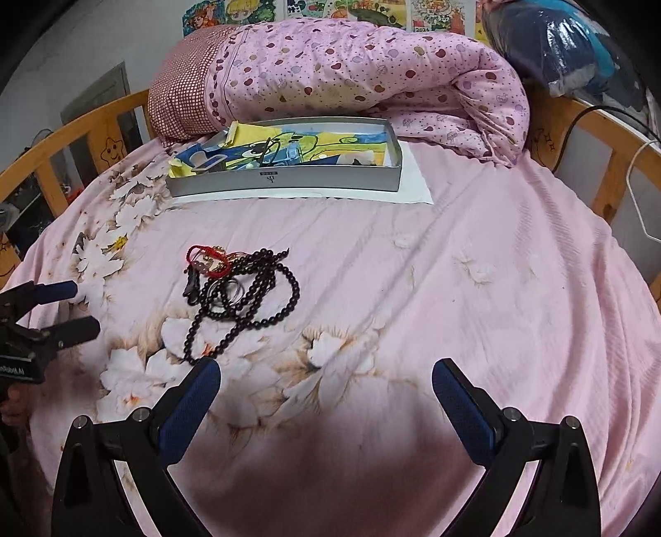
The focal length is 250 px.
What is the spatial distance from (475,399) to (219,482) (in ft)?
0.44

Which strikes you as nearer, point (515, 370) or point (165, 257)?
point (515, 370)

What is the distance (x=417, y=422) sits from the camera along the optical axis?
0.401ft

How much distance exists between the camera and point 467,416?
72 mm

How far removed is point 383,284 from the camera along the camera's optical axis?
0.632 feet

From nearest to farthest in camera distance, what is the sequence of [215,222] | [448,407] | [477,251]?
1. [448,407]
2. [477,251]
3. [215,222]

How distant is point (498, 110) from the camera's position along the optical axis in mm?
298

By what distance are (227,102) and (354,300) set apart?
531mm

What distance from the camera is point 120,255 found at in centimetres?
23.7

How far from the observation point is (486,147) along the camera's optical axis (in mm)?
348

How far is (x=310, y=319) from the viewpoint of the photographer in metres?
0.18

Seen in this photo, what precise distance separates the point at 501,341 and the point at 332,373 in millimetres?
121

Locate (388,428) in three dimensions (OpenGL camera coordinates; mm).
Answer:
(35, -78, -122)

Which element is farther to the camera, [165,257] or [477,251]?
[165,257]

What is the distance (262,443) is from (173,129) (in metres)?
0.71

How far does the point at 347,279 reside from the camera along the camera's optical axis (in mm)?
200

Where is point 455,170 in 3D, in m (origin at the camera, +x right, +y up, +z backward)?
(0.201, 0.182, -0.329)
